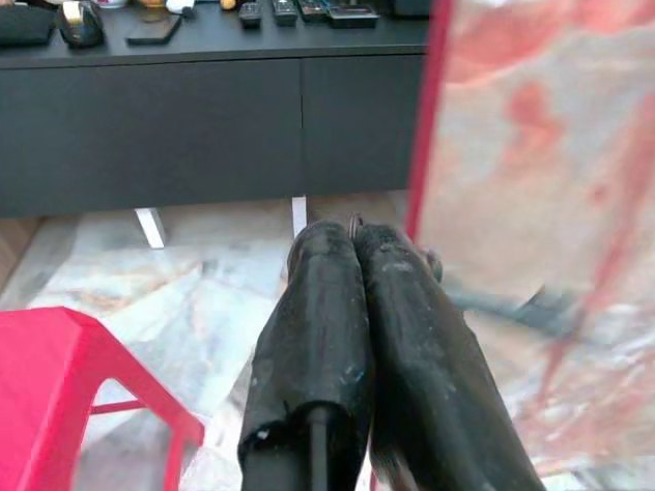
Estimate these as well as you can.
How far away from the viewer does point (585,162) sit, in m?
Its depth is about 0.200 metres.
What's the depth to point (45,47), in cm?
Its depth is about 74.3 centimetres.
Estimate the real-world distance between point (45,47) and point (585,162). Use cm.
About 88.8 centimetres, straight-line.
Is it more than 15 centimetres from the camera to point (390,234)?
No
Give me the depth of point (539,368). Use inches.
Around 13.0 inches.
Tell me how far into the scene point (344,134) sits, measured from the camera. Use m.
About 0.865 metres from the camera.
